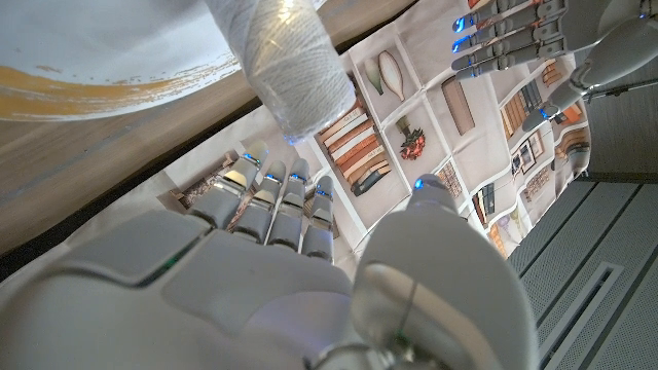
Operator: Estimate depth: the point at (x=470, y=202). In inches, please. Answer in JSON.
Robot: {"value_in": 29.4}
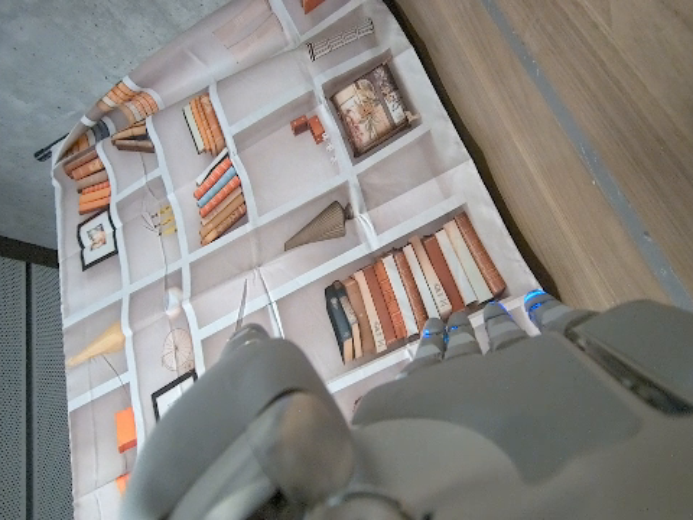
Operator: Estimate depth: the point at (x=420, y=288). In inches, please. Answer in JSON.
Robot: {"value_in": 18.5}
